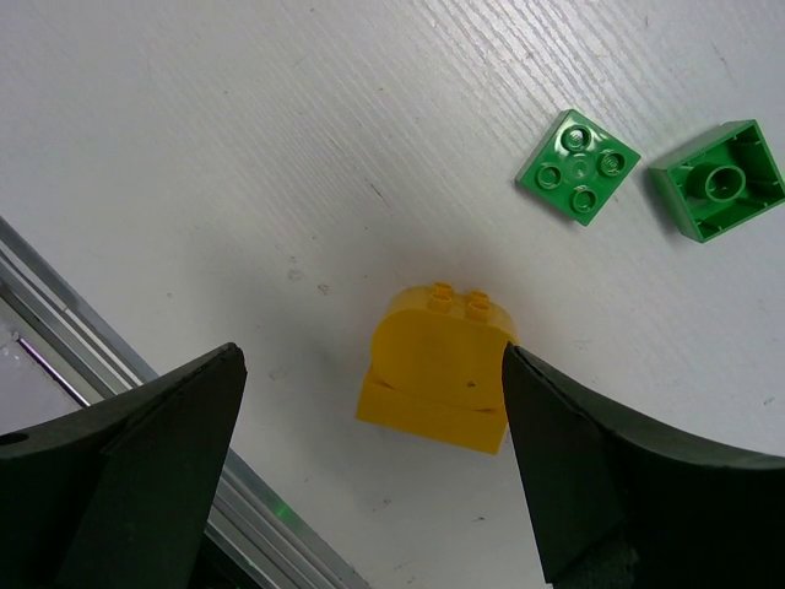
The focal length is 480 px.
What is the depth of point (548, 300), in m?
0.214
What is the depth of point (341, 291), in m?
0.228
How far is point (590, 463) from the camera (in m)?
0.085
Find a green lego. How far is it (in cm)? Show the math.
Pixel: (579, 165)
Opposite edges: (552, 204), (604, 130)
Span in the image = sqrt((604 - 552)^2 + (204 - 130)^2) = 90 px
True span ≈ 3.1 cm
Distance = focal length * true span / span in the image = 480 * 3.1 / 90 = 16.5 cm
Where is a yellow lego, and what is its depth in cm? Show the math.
Pixel: (432, 385)
Opposite edges: (427, 436), (459, 295)
Span in the image = sqrt((459 - 427)^2 + (436 - 295)^2) = 145 px
True span ≈ 6.3 cm
Distance = focal length * true span / span in the image = 480 * 6.3 / 145 = 20.9 cm
